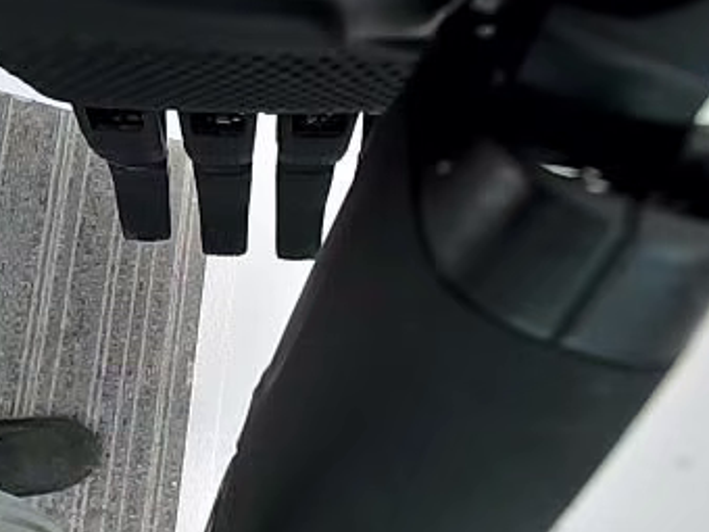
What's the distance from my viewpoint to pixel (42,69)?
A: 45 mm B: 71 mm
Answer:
B
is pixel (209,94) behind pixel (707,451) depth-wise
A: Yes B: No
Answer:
B
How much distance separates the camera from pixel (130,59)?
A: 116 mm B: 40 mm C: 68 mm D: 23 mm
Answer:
C
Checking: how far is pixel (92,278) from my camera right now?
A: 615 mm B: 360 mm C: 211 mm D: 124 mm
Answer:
A
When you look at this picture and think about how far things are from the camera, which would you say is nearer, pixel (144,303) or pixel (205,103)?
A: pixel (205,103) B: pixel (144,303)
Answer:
A
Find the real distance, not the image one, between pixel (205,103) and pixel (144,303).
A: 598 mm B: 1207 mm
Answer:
A
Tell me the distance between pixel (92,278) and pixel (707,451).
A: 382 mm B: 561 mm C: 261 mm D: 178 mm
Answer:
B
